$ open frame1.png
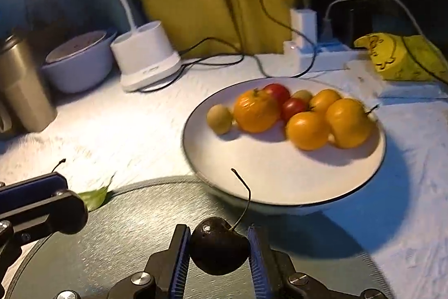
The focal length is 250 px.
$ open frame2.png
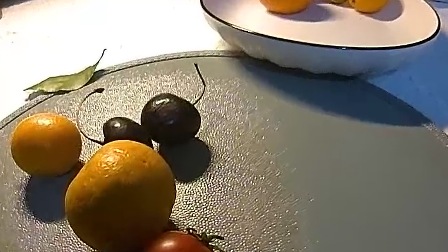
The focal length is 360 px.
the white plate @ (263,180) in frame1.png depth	20.2 cm.
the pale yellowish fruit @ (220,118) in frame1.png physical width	2.7 cm.
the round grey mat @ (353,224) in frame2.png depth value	13.6 cm.
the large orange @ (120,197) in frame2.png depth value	11.9 cm.
